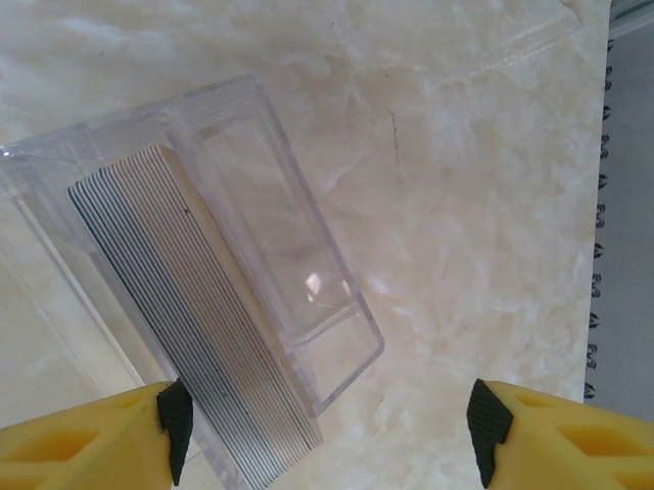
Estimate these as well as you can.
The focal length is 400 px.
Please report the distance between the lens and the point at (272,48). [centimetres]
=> 17.2
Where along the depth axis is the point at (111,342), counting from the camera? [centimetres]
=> 14.5
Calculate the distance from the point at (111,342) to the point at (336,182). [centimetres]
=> 11.3
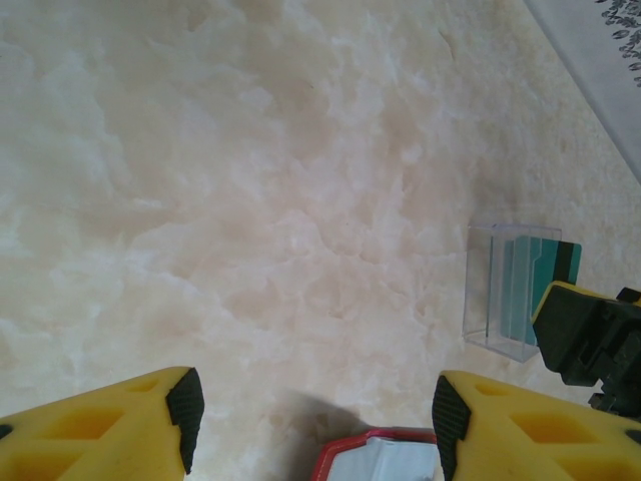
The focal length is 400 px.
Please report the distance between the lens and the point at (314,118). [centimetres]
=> 24.8
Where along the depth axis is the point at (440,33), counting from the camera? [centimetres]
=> 31.5
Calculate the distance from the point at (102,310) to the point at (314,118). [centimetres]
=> 16.2
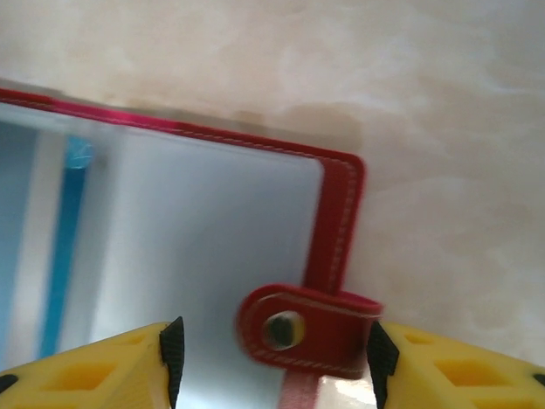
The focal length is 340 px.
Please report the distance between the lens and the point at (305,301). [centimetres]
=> 9.1
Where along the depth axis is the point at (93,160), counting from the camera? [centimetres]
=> 10.1
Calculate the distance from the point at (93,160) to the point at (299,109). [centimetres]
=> 6.3
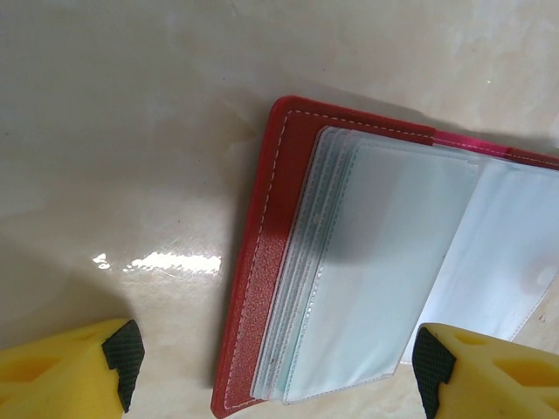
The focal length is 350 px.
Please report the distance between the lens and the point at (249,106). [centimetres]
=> 8.4
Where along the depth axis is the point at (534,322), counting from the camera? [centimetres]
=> 22.5
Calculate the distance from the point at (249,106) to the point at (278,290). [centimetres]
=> 5.2
